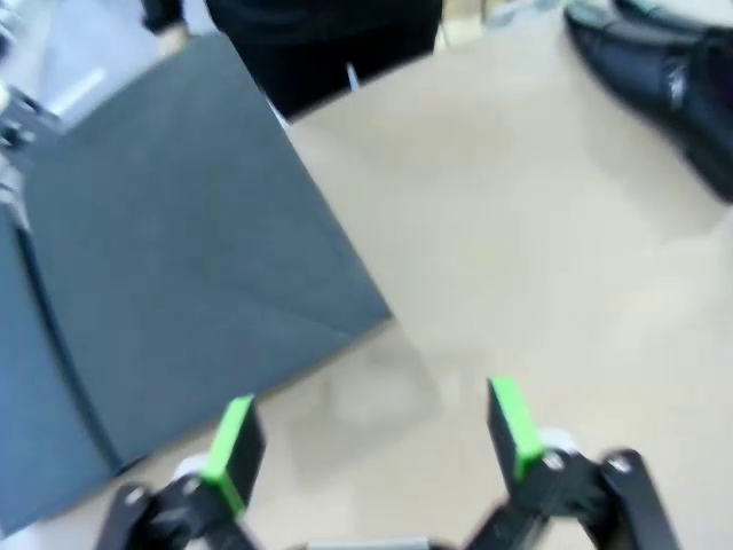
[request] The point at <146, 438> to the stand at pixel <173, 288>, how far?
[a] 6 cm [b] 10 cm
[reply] [b] 10 cm
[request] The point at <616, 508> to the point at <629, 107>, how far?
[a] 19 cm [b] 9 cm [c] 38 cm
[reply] [c] 38 cm
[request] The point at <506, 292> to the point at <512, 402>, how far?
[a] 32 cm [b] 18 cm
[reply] [b] 18 cm
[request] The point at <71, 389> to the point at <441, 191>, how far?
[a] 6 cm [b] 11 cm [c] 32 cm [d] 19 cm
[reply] [c] 32 cm
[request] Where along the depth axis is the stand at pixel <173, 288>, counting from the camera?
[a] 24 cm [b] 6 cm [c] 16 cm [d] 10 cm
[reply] [a] 24 cm
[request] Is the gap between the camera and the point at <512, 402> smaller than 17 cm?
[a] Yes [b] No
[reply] [a] Yes
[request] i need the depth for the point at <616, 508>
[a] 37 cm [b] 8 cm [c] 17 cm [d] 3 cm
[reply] [b] 8 cm
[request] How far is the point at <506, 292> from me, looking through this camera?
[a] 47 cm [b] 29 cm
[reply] [b] 29 cm
